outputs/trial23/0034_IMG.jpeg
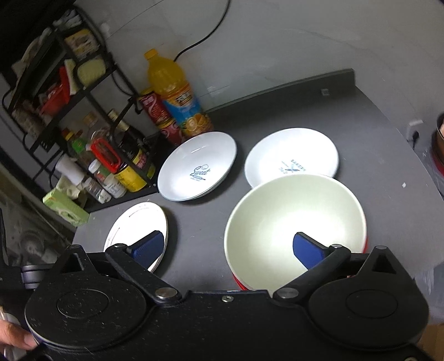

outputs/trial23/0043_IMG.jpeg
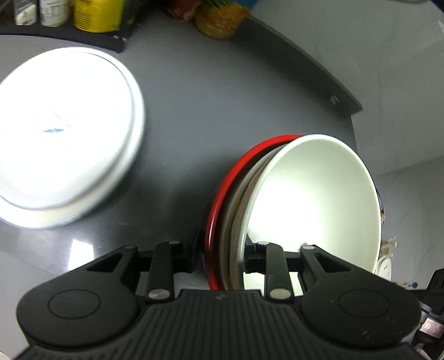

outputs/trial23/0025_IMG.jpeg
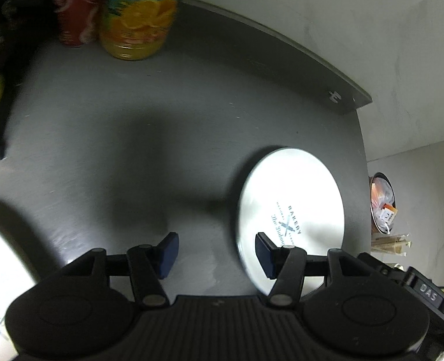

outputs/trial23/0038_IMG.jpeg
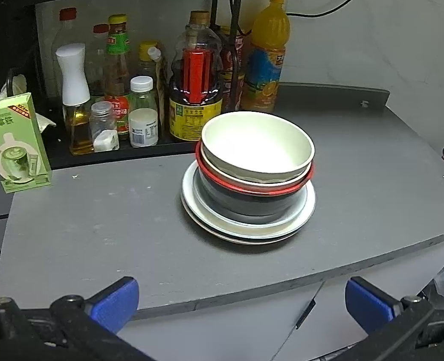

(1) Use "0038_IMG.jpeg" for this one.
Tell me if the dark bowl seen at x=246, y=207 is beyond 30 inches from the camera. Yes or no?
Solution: No
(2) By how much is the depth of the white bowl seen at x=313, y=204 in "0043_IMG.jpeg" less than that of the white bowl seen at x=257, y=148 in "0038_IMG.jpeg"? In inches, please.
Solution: 9.6
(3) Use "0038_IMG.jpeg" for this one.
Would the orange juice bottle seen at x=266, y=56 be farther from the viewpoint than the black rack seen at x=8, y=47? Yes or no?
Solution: Yes
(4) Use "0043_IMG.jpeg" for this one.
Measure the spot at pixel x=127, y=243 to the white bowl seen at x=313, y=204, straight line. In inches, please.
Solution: 8.1
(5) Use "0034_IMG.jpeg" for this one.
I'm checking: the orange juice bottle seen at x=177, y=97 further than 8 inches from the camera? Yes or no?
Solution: Yes
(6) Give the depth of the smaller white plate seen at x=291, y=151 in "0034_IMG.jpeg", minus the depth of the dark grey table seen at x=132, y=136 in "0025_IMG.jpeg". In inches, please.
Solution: 7.2
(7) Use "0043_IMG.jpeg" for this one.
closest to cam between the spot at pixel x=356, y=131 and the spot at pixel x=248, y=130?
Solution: spot at pixel x=248, y=130
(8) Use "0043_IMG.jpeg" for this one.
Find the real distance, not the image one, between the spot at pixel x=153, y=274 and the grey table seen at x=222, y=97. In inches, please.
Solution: 11.1
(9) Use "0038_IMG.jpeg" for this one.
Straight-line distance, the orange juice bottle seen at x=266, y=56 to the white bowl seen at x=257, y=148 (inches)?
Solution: 10.3
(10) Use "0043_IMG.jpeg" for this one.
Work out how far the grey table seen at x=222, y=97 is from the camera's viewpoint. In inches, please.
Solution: 11.7
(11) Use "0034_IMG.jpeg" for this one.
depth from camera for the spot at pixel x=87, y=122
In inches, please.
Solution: 14.6
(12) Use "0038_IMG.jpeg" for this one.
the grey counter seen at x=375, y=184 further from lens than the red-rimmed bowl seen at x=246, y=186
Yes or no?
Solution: Yes
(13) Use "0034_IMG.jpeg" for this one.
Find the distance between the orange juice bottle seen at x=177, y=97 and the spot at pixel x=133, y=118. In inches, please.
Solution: 6.6
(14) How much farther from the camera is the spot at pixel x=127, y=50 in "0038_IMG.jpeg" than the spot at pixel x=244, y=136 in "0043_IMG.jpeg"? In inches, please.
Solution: 7.6
